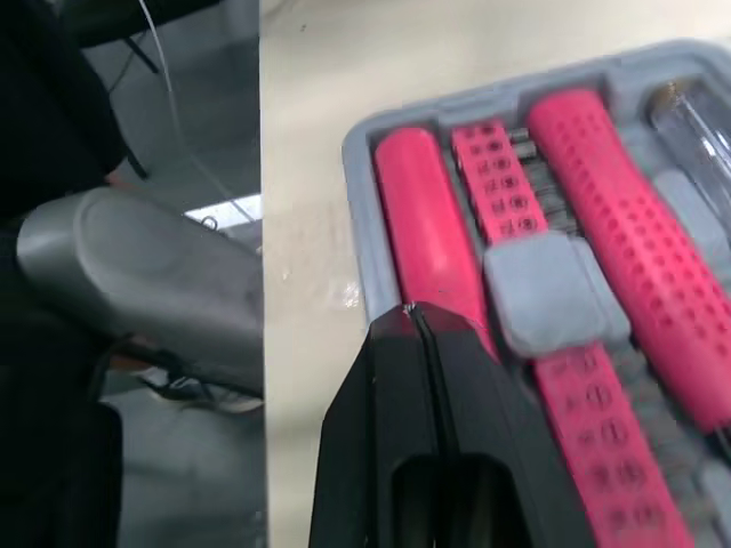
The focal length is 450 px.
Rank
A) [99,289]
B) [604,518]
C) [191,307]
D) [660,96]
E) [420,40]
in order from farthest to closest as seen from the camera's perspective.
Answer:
[191,307] > [99,289] > [420,40] > [660,96] > [604,518]

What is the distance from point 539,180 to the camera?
13.8 centimetres

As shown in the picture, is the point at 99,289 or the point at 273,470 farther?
the point at 99,289

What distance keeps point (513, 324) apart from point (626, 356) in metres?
0.028

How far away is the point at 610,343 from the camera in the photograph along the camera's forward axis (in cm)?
10.9

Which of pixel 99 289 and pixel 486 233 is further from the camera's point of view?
pixel 99 289

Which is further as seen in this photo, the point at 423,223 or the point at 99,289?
the point at 99,289

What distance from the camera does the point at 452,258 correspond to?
4.70 inches

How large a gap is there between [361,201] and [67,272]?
0.634 feet

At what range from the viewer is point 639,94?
0.473ft

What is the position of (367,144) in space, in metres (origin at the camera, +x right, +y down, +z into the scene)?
(0.000, -0.044, 0.150)

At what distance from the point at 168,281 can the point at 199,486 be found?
0.685 meters

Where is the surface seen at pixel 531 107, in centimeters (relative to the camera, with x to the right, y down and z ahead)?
(5.5, -5.6, 15.1)

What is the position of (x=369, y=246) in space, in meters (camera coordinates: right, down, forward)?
(0.000, -0.009, 0.131)

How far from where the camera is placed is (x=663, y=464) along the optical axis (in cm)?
9.6

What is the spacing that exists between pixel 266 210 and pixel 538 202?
0.091 meters

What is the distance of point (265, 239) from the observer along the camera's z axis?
15.4 centimetres

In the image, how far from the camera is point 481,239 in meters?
0.132

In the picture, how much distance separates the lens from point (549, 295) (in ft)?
0.368

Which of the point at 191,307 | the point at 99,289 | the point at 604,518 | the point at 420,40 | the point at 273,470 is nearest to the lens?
the point at 604,518

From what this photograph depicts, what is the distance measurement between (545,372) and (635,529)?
0.033m

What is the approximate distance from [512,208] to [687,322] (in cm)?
5.1

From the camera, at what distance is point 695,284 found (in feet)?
0.344
